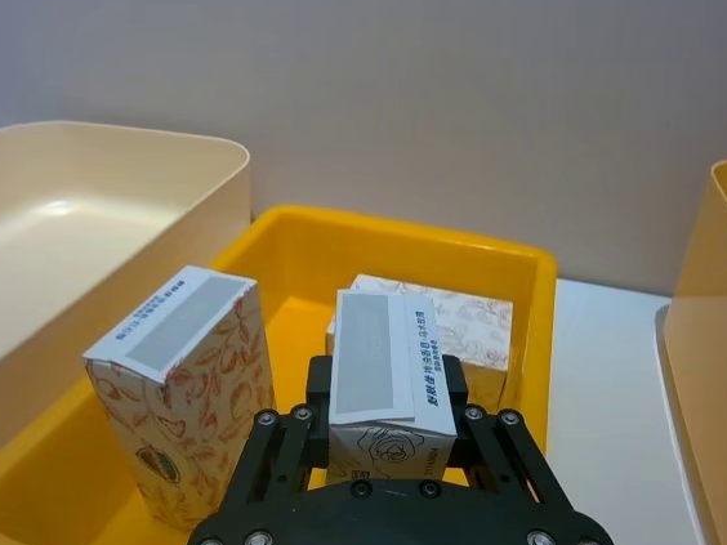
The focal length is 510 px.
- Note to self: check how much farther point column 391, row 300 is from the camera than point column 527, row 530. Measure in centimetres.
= 6.5
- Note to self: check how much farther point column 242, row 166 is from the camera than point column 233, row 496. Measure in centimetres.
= 24.2
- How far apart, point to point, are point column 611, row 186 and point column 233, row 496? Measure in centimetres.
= 32.6
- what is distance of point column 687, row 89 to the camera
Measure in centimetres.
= 30.8
